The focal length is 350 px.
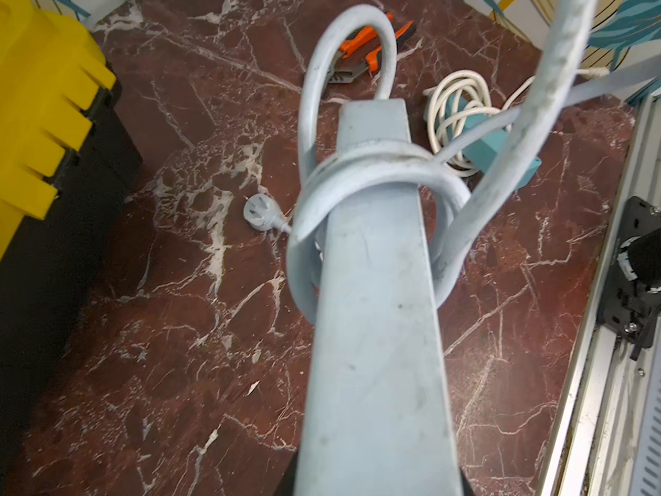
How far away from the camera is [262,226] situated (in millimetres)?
398

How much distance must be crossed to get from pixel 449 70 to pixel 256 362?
1.542ft

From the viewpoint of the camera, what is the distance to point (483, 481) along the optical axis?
341 millimetres

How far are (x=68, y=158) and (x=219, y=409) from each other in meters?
0.23

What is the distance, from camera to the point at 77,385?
347mm

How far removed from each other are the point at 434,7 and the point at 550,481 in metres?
0.64

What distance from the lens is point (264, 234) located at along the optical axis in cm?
40.9

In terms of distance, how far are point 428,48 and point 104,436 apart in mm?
599

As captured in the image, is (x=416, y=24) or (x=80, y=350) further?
(x=416, y=24)

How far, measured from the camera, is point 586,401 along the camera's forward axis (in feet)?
1.22

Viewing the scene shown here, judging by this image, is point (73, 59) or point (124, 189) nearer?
point (73, 59)

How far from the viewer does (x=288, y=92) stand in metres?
0.48

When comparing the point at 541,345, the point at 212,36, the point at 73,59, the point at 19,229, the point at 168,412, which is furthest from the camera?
the point at 212,36

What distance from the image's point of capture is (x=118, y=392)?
1.138 ft

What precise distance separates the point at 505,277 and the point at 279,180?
29.9 cm

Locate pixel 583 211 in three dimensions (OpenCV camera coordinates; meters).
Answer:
(0.357, -0.049, 0.458)

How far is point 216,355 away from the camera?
36.3 centimetres

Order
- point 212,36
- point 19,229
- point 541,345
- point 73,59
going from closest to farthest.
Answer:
point 19,229
point 73,59
point 541,345
point 212,36

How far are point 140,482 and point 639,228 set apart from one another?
644mm

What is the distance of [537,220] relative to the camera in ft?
1.47

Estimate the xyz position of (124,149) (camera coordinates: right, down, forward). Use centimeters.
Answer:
(-20.1, -9.2, 37.6)

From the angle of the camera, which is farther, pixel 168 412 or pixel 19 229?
pixel 168 412

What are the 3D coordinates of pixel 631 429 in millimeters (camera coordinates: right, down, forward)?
(345, 195, 365)
